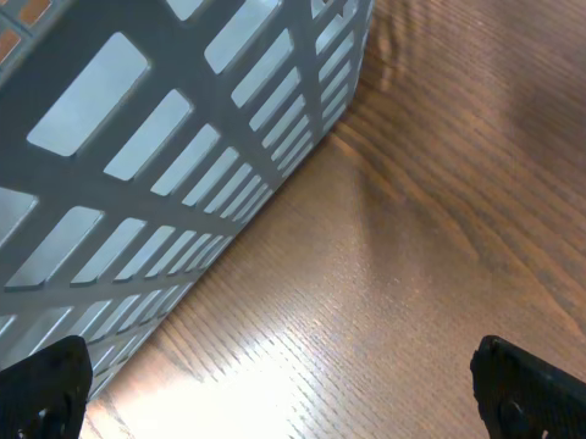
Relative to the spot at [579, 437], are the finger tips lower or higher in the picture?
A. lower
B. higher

B. higher

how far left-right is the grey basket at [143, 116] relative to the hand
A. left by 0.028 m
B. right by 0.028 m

A. left by 0.028 m

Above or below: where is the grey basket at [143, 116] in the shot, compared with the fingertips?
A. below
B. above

B. above

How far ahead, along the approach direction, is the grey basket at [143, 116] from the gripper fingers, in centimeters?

1.7 cm

